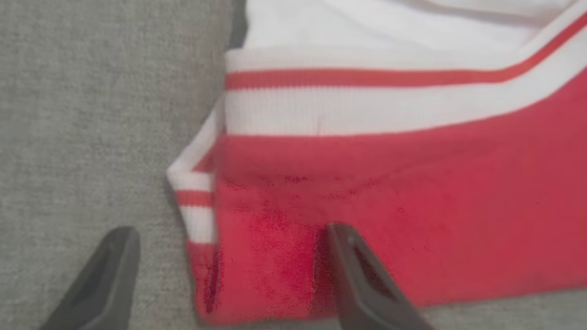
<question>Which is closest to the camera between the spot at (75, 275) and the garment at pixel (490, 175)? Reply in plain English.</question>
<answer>The spot at (75, 275) is nearer the lens.</answer>
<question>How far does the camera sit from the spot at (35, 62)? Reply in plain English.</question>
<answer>Around 107 mm.</answer>
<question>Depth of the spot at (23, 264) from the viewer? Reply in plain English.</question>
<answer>Around 87 mm.</answer>
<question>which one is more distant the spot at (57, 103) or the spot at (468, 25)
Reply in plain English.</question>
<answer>The spot at (468, 25), it's more distant.</answer>
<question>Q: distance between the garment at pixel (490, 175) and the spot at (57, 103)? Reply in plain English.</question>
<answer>Just about 115 mm.</answer>
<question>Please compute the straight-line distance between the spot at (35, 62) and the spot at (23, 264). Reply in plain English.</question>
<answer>It comes to 49 mm.</answer>
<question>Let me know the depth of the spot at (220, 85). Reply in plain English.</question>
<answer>The camera is 123 mm from the spot at (220, 85).</answer>
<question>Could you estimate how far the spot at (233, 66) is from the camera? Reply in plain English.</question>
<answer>I'd say 102 mm.</answer>
